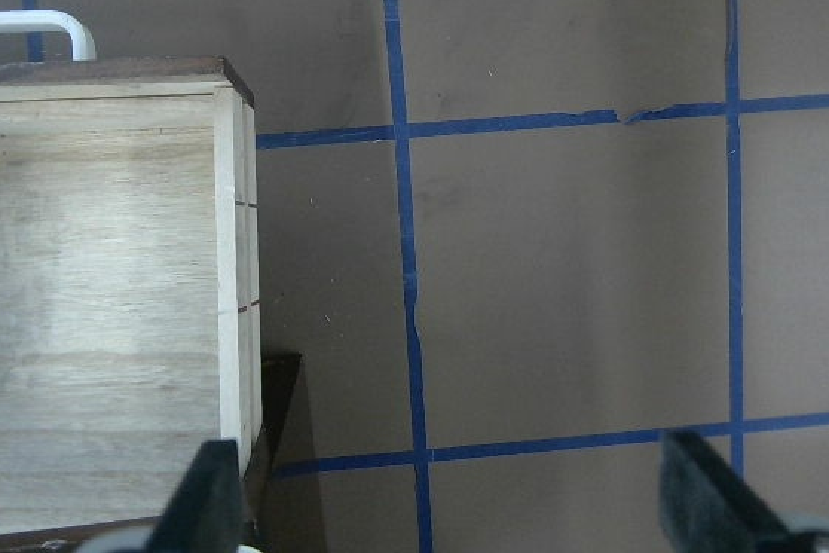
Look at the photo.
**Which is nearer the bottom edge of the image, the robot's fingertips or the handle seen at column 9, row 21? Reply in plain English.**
The robot's fingertips are nearer the bottom of the image than the handle seen at column 9, row 21.

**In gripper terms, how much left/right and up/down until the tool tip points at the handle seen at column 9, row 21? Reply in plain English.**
20.5 cm to the left and 12.7 cm up in the end effector's frame.

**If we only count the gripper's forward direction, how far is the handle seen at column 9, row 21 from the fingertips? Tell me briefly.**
19.5 cm more.

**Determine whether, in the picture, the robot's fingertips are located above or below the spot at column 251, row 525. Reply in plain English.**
The robot's fingertips appear above the spot at column 251, row 525 in the picture.

